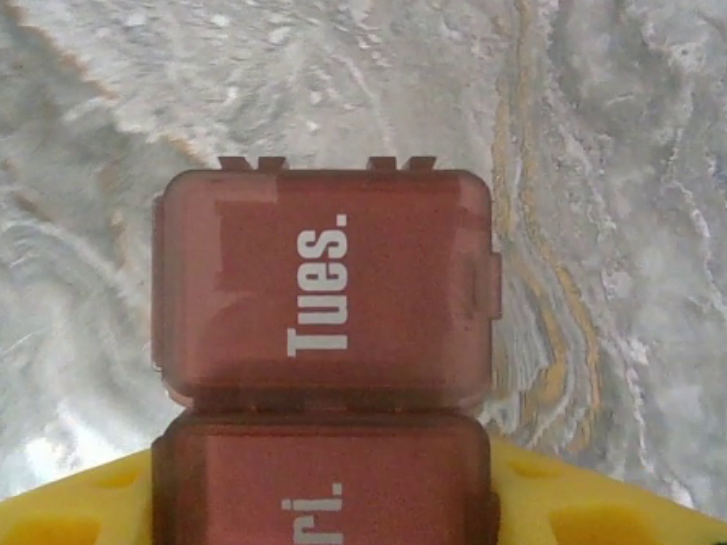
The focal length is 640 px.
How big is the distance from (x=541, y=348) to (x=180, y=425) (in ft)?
0.32

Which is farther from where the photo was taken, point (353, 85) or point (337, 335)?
point (353, 85)

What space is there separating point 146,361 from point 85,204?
0.141 feet

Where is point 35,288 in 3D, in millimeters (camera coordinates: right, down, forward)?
(-85, 4, 160)

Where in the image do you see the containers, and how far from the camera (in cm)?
(325, 390), 7.5 cm

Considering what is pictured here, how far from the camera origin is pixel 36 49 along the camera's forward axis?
15.9 cm

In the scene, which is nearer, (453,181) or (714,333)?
(453,181)

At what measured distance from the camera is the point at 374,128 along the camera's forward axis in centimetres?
15.1

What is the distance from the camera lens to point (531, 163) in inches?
5.81

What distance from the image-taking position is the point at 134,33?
0.512ft

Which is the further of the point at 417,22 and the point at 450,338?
the point at 417,22

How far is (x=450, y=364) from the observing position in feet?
0.24

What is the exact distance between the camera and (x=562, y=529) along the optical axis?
7.4 cm

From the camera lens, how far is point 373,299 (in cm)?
7.4

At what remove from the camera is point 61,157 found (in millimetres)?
158

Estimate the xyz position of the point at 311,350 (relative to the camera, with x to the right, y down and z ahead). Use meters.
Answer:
(-0.006, 0.009, 0.074)

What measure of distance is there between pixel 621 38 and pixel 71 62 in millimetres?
135

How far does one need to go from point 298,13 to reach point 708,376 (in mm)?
125
